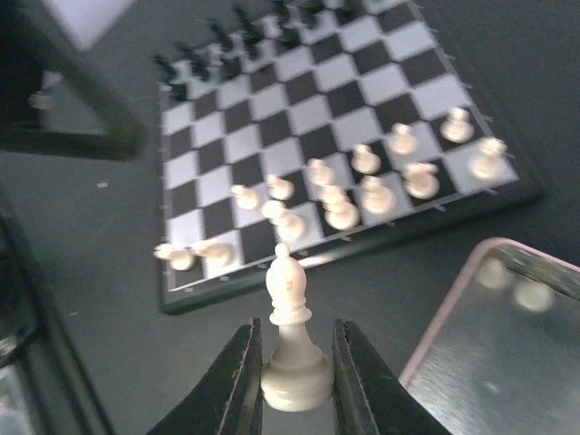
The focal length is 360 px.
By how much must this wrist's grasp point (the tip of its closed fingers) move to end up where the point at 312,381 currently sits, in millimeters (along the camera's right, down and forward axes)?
(3, 3, -17)

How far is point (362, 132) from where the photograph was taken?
0.884 feet

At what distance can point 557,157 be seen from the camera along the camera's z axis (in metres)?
0.227

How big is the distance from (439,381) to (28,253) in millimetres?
420

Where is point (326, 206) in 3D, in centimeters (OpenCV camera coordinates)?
(2.9, -0.9, 25.6)

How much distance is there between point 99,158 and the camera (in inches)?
5.62

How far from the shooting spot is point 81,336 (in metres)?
0.316

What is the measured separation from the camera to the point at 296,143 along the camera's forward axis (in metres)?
0.288

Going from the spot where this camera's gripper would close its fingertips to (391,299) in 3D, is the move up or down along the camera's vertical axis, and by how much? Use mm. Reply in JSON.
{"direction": "down", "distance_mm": 20}

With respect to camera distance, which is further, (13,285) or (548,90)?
(13,285)

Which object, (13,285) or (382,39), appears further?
(13,285)

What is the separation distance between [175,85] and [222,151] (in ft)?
0.358

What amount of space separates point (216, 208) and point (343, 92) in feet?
0.464

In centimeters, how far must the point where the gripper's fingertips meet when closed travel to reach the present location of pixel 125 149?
10.0

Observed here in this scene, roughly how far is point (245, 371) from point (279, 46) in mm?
336

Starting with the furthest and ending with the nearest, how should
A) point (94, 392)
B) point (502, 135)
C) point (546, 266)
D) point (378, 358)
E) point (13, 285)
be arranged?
point (13, 285) → point (94, 392) → point (502, 135) → point (546, 266) → point (378, 358)

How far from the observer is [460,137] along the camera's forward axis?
23.5cm

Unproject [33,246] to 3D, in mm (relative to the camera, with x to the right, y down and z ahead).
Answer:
(-280, 30, 389)

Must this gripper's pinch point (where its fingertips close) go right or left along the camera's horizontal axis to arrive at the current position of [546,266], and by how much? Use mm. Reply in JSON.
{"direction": "right", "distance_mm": 129}

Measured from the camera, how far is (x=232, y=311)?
10.64 inches

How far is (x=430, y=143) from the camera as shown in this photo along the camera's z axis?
0.246 m

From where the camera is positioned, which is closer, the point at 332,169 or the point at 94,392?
the point at 332,169

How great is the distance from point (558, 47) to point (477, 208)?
14.7 centimetres

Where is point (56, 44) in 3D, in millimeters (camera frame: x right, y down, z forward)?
(-87, -66, 133)

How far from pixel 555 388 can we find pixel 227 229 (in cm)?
22.6

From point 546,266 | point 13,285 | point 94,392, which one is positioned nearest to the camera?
point 546,266

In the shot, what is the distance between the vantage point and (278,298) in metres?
0.084
